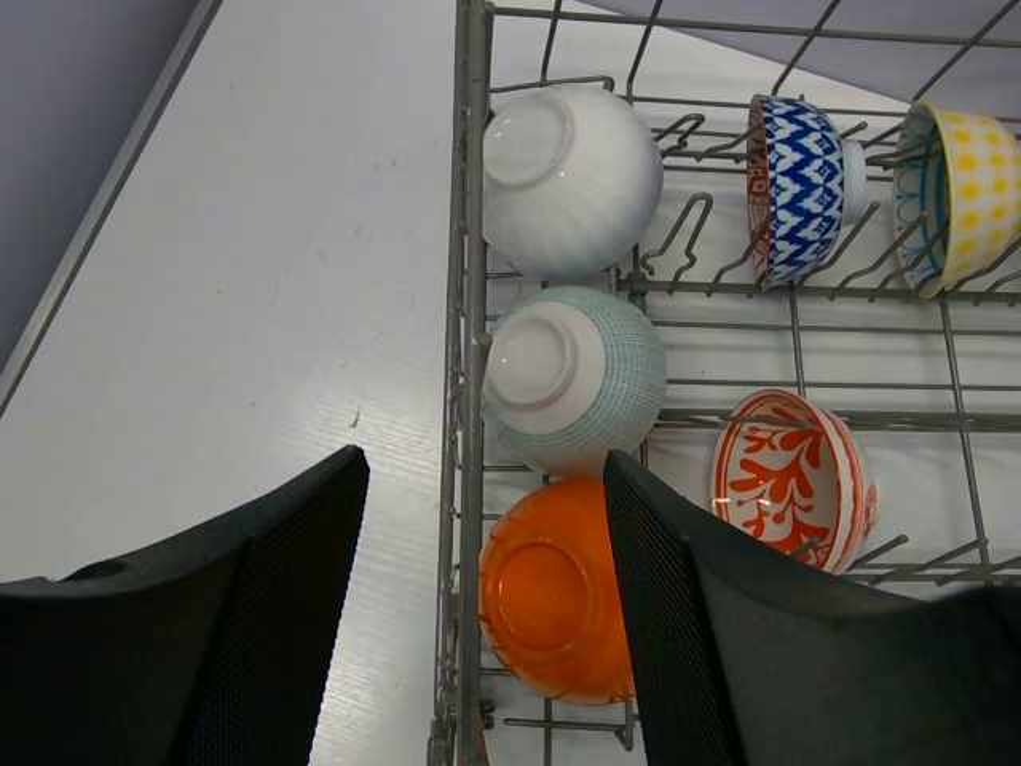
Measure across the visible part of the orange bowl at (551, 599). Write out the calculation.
True size ≈ 9.7 cm
Edges: (532, 493), (565, 700)
Size in pixels = √((565 − 532)² + (700 − 493)²) = 210 px
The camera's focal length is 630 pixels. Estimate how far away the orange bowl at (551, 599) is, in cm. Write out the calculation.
Distance from the camera = focal length × true size ÷ size in pixels = 630 × 9.7 ÷ 210 = 29.1 cm
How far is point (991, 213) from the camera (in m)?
0.34
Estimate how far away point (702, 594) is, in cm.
7.6
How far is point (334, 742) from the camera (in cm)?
36.8
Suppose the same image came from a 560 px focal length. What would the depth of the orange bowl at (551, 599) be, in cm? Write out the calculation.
Distance from the camera = focal length × true size ÷ size in pixels = 560 × 9.7 ÷ 210 = 25.9 cm
